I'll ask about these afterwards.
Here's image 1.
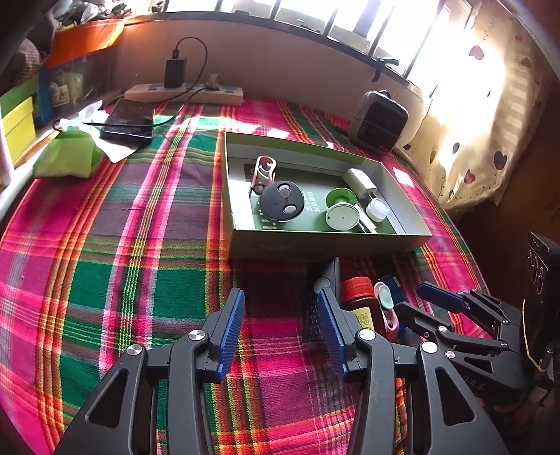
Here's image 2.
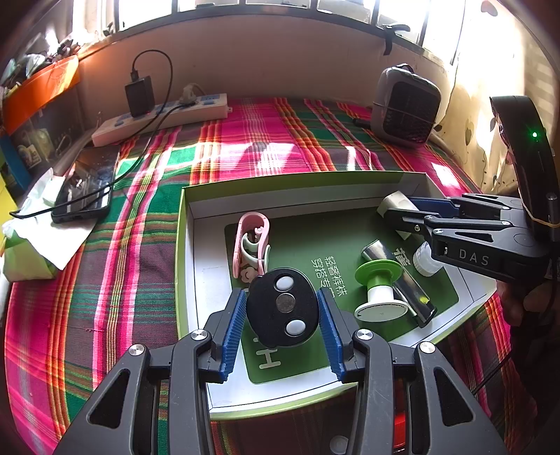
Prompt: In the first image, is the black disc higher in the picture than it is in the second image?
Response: yes

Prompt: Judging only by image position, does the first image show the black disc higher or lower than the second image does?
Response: higher

